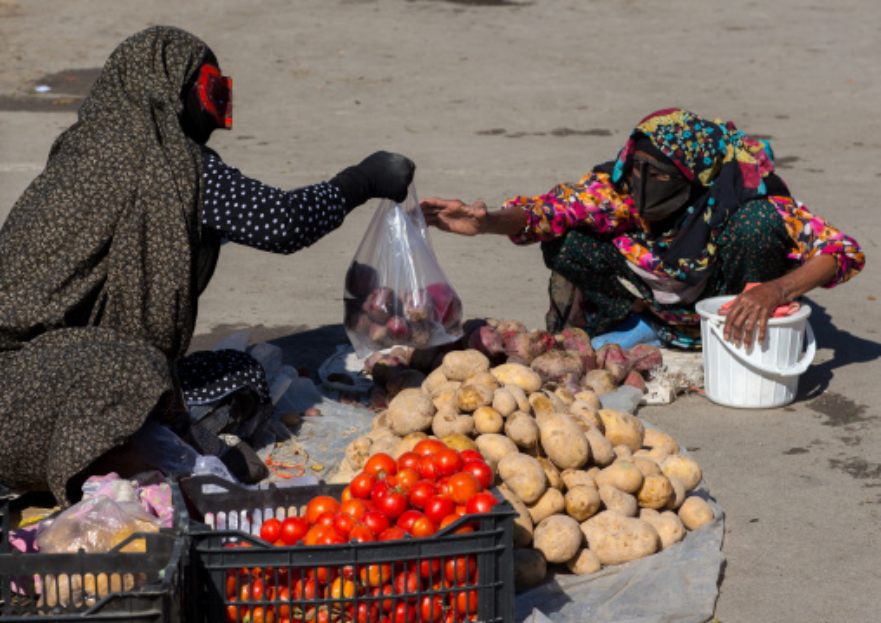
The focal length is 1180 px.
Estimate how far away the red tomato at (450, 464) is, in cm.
299.4
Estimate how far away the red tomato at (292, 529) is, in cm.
286.5
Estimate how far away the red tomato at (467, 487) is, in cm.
286.5
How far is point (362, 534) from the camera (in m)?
2.750
